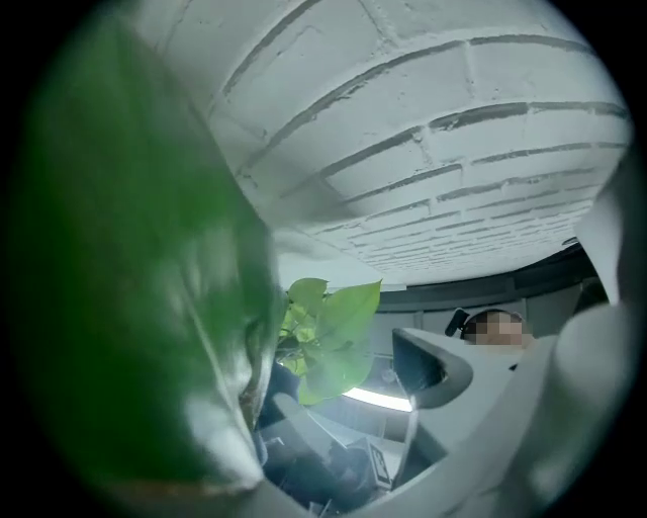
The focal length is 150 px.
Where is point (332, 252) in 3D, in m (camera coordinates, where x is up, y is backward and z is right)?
(0.019, -0.486, 0.036)

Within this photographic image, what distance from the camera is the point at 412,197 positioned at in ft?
0.691

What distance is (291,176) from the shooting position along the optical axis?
0.591ft

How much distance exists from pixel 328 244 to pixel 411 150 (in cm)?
30.8

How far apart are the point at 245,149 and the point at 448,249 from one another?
0.618 meters

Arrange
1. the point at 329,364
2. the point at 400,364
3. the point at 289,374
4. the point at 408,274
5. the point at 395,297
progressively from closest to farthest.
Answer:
the point at 400,364 < the point at 289,374 < the point at 329,364 < the point at 408,274 < the point at 395,297

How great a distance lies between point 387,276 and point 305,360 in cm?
88.4

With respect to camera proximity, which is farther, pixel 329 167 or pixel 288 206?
pixel 288 206

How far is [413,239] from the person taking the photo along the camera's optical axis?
372 millimetres

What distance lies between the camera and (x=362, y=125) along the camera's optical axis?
11.3cm

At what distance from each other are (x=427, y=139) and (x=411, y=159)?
3.0 cm

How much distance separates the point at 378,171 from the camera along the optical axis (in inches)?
6.62

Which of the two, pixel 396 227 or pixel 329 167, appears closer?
pixel 329 167

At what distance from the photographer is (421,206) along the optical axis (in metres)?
0.232

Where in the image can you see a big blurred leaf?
[131,304]

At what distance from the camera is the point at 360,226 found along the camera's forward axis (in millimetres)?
312

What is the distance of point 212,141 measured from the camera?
0.380ft

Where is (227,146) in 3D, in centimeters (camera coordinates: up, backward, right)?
(12.1, -12.7, -10.0)
